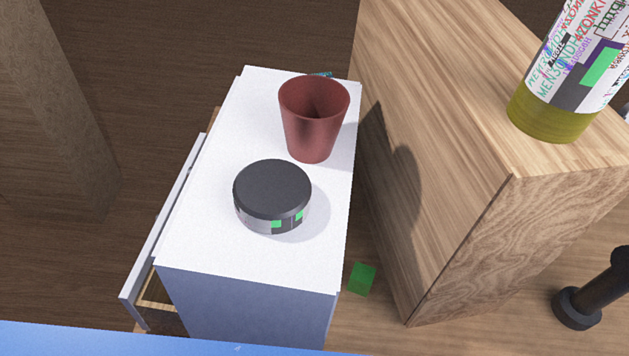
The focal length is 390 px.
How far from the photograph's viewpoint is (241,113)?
1.753 ft

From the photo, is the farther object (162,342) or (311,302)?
(311,302)

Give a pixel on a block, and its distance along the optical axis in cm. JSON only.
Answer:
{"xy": [361, 279], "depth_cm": 64.5}

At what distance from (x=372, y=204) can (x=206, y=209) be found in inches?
15.10

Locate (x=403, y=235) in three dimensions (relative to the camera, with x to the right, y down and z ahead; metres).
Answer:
(0.140, 0.090, 0.604)

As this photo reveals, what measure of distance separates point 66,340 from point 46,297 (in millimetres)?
1712

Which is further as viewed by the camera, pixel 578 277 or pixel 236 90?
pixel 578 277

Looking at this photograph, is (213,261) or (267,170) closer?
(213,261)

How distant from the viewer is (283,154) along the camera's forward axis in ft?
1.61

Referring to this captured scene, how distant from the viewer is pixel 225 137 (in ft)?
1.65

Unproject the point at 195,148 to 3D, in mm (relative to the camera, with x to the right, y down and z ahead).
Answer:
(-212, -52, 688)

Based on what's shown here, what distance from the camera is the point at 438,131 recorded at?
18.38 inches

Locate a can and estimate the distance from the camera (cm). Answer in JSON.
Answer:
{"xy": [271, 196], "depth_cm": 40.3}

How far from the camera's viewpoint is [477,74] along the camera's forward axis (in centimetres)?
45.1

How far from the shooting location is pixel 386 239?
68.0 cm

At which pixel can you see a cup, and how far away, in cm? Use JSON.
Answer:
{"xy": [313, 104], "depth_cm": 48.8}

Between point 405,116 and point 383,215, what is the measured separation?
201mm

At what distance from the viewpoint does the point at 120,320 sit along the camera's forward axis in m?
1.53

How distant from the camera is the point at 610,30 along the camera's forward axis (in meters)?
0.30

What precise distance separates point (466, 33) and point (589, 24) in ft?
0.72
